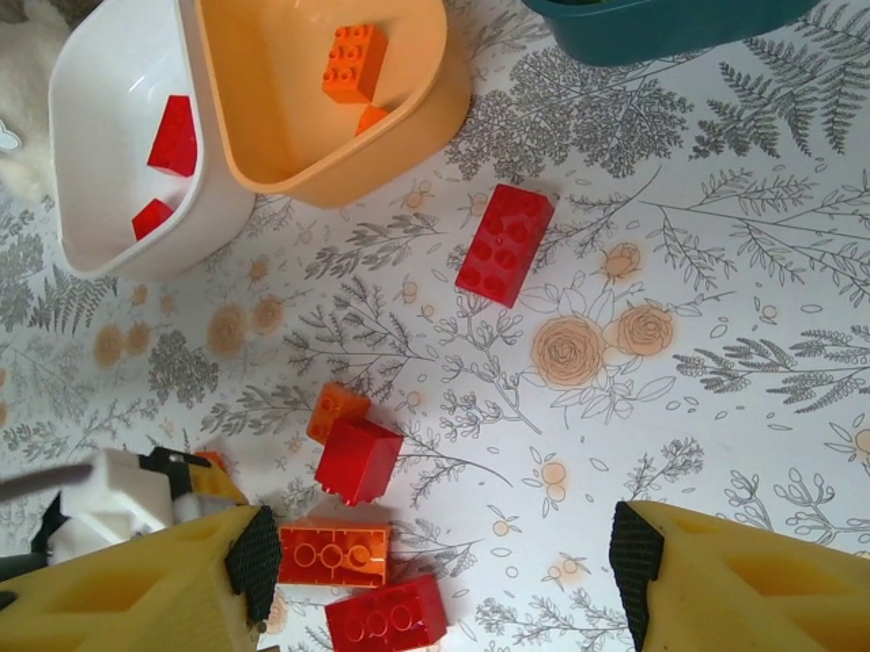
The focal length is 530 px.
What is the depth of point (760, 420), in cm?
24.3
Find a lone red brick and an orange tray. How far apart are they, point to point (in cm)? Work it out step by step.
Lone red brick: at (503, 243), depth ≈ 29.5 cm
Orange tray: at (328, 184), depth ≈ 32.2 cm
Gap across the image ≈ 11.1 cm
Depth gap = 32.2 - 29.5 = 2.7 cm
Total distance = sqrt(gap across the image^2 + depth gap^2) = sqrt(11.1^2 + 2.7^2) = 11.4 cm
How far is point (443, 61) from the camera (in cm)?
28.3
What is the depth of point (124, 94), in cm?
49.3
